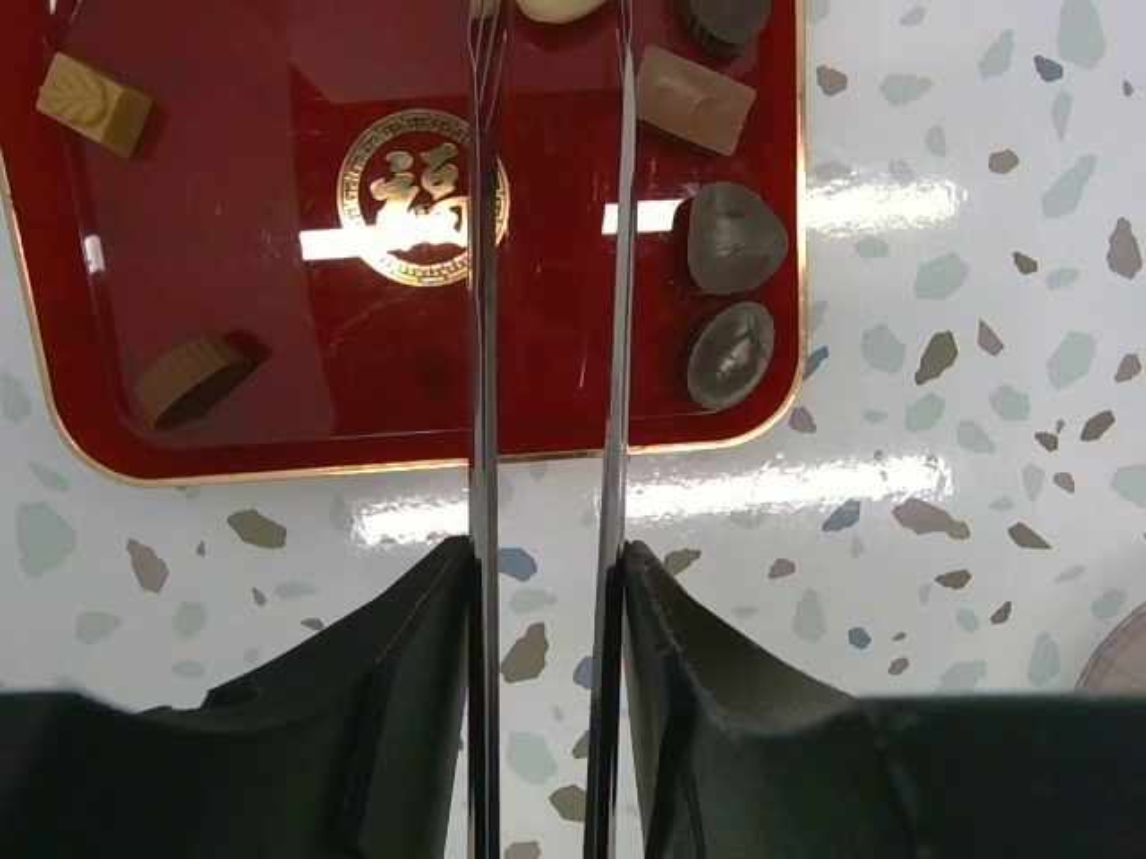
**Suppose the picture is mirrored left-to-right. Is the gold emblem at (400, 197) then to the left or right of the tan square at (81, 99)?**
left

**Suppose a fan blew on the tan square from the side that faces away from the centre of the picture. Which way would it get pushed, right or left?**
right

